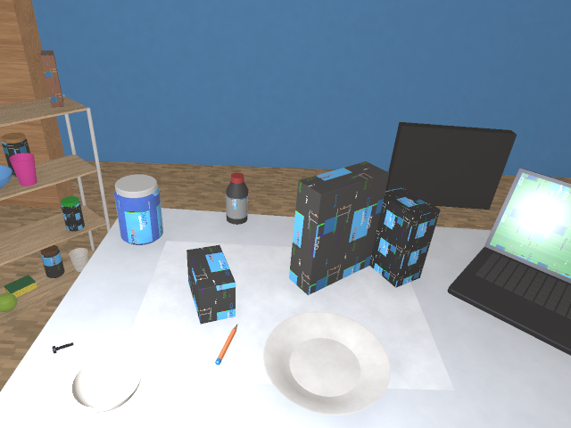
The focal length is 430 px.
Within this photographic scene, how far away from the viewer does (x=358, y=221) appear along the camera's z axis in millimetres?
800

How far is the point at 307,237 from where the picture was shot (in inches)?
29.93

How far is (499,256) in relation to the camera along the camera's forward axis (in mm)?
946

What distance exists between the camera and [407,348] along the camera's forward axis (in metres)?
0.716

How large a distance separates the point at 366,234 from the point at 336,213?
0.396ft

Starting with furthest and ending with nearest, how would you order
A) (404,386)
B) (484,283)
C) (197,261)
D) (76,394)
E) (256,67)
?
(256,67)
(484,283)
(197,261)
(404,386)
(76,394)

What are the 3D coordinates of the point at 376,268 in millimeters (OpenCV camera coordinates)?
(188, 114, 887)

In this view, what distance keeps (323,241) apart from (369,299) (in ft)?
0.515

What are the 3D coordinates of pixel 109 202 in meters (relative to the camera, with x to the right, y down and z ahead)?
(-1.046, -0.066, 2.530)

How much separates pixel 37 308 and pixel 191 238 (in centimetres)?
121.0

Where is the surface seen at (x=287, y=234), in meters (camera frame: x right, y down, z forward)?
(0.005, 0.048, 0.983)

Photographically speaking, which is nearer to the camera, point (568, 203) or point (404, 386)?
point (404, 386)

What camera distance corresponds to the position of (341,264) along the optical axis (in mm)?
832

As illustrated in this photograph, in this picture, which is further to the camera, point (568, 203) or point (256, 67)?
point (256, 67)

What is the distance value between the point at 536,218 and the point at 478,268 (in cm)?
16.8

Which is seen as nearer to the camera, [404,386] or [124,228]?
[404,386]

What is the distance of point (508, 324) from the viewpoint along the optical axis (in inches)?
30.80

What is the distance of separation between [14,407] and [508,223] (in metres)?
0.967

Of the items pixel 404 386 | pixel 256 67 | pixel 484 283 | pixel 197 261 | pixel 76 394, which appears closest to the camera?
pixel 76 394

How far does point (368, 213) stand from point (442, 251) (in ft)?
0.898

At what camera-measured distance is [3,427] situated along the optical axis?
1.813 feet

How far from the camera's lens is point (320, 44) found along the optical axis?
8.854ft

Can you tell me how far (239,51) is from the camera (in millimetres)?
2687
